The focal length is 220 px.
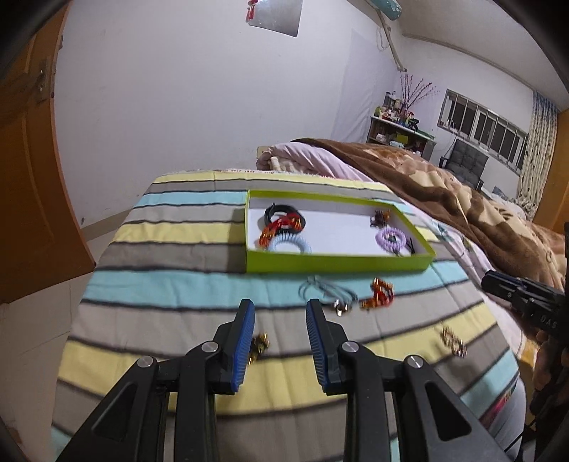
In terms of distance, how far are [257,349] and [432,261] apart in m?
0.31

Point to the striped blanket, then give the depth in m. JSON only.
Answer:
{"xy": [171, 281], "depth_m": 0.218}

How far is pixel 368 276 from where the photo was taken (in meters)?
0.27

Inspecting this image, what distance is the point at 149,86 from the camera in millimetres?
724

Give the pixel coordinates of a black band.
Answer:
(281, 213)

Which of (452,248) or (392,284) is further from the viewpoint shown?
(452,248)

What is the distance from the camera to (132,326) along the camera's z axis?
0.17 m

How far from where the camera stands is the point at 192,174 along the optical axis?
0.44m

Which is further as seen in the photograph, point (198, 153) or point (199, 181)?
point (198, 153)

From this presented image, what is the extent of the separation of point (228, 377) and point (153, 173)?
130.2cm

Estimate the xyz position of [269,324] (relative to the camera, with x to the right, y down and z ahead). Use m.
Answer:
(-0.012, 0.073, 0.200)

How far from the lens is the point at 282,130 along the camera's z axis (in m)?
1.45

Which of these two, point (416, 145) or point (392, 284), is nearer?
point (392, 284)

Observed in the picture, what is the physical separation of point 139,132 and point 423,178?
4.534ft

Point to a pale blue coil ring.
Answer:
[290,245]

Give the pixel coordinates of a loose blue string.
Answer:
[327,290]

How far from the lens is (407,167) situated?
2.671 ft

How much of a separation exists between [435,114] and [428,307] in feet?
9.07

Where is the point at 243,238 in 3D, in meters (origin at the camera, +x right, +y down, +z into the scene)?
(-0.053, -0.013, 0.293)

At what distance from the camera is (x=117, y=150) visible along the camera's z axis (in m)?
0.82

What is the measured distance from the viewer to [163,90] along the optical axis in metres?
0.79
